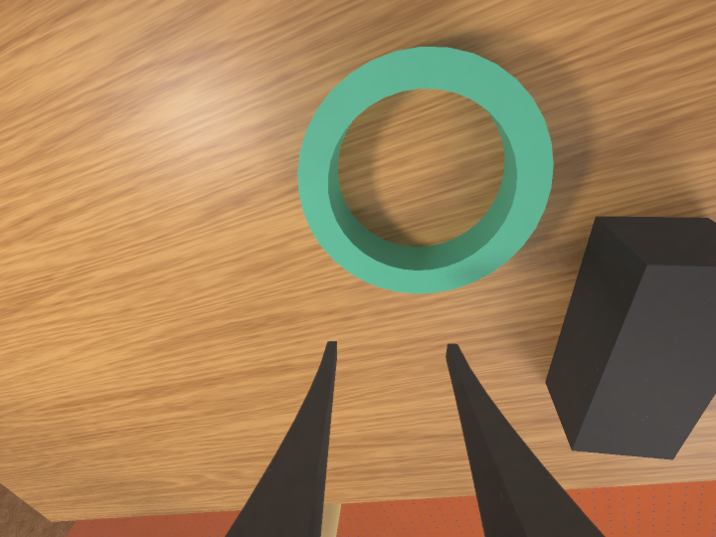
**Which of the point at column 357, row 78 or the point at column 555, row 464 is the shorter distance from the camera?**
the point at column 357, row 78

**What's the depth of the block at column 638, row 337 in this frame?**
about 15.0 cm

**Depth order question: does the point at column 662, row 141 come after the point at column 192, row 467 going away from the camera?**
no

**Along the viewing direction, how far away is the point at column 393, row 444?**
about 27.7 cm

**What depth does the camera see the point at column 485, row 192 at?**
about 17.4 cm

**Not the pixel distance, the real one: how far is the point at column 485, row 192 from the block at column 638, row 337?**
about 8.6 cm

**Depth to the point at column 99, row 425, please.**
about 31.6 cm

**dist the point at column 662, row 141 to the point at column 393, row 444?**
about 24.1 cm

